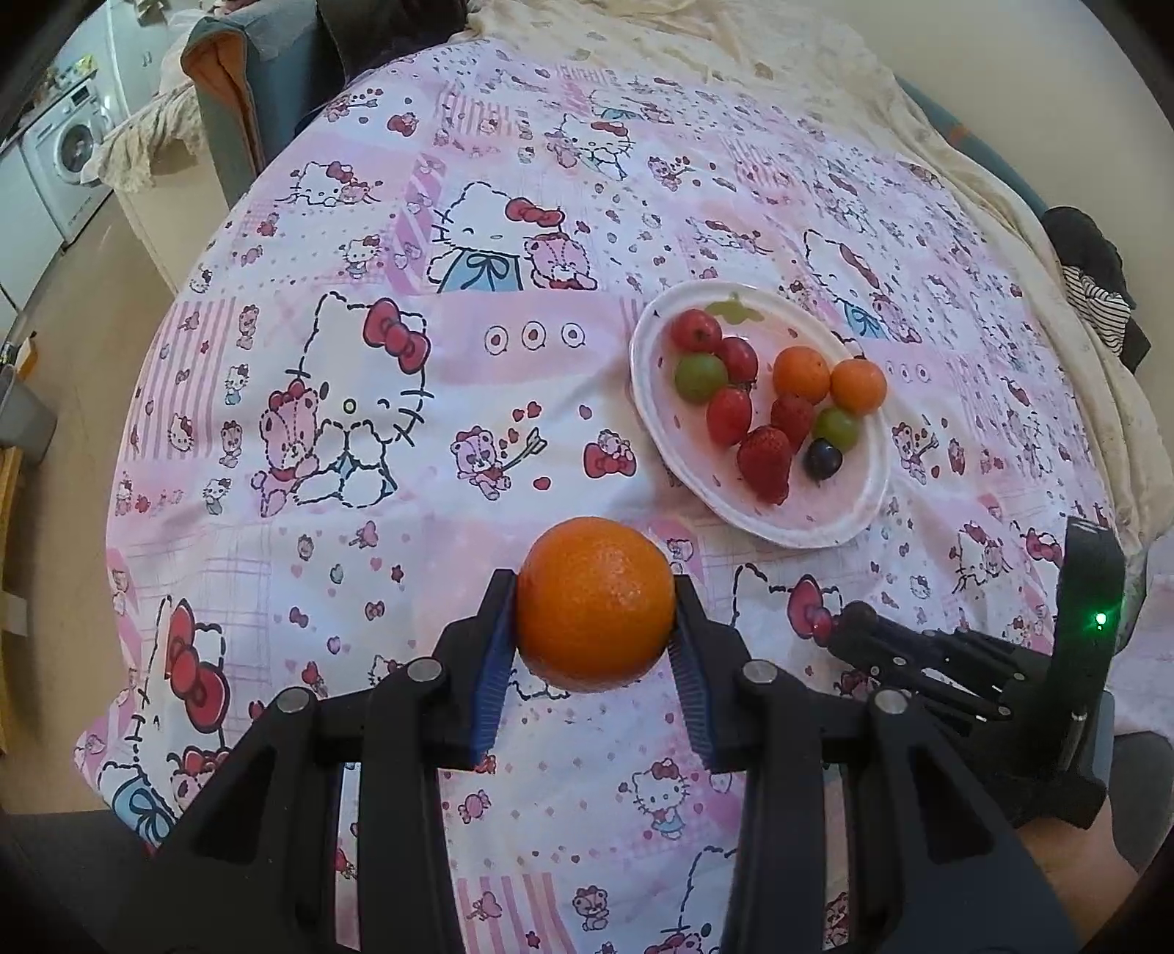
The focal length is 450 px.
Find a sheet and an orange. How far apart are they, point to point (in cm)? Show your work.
Sheet: pixel (381, 385), depth ≈ 22.0 cm
Orange: pixel (596, 601), depth ≈ 9.8 cm
Difference across the image ≈ 13.5 cm
Depth difference = 22.0 − 9.8 = 12.2 cm
Straight-line distance = √(difference across the image² + depth difference²) = √(13.5² + 12.2²) = 18.2 cm
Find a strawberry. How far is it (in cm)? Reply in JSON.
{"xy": [764, 455], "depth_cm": 24.1}
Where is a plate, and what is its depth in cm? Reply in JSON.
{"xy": [821, 514], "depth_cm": 25.2}
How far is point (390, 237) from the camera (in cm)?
24.2
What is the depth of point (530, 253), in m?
0.269
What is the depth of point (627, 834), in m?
0.141
